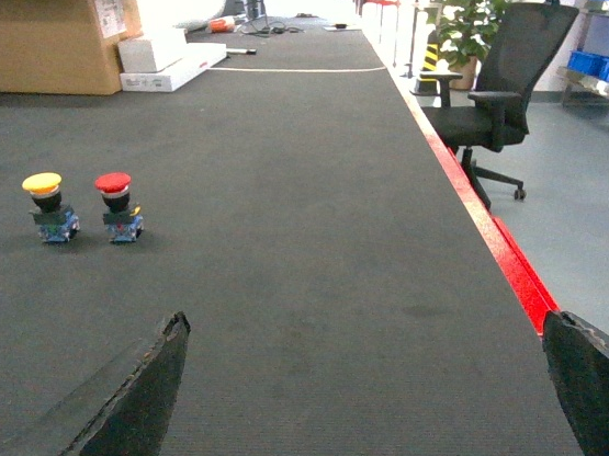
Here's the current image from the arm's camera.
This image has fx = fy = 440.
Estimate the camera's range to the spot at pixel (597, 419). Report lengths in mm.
81 millimeters

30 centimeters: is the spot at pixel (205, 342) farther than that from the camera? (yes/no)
Yes

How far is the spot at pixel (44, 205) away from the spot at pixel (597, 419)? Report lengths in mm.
560 millimeters

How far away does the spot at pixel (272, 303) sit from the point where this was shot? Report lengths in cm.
43.7 centimeters

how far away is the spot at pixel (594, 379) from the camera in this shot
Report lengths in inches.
3.1 inches

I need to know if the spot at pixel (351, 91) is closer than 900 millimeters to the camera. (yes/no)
No

